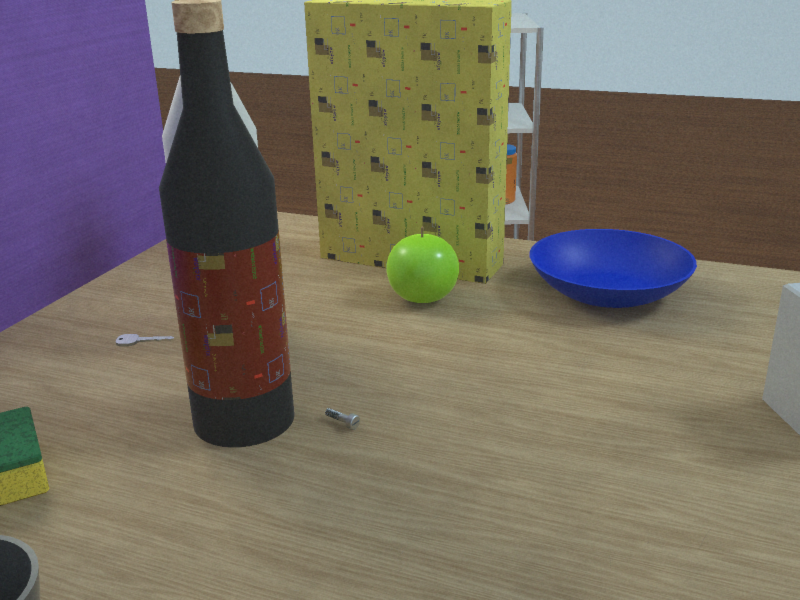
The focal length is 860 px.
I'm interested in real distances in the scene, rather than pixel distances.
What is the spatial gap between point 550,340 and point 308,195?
262.9 centimetres

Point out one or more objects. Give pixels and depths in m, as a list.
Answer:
- bolt (348, 420): 0.628 m
- bottle (224, 249): 0.553 m

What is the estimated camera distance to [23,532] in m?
0.536

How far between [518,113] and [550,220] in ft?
2.467

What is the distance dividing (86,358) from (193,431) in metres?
0.167

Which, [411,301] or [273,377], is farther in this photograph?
[411,301]

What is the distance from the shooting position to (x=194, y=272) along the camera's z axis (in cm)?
56.1

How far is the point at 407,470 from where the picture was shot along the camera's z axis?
0.587 metres

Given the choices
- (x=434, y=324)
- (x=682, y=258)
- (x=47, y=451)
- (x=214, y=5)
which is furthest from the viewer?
(x=682, y=258)

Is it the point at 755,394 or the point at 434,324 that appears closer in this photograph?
the point at 755,394

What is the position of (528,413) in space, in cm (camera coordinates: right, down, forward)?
(9.7, 8.6, 64.9)

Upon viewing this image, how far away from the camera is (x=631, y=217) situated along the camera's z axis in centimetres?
299.6

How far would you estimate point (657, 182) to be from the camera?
3359mm

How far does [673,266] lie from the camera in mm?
847

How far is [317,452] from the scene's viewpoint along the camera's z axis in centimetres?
60.8

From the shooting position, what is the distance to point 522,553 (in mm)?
509

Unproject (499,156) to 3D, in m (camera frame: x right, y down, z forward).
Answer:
(0.098, -0.142, 0.844)

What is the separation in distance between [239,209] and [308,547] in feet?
0.704
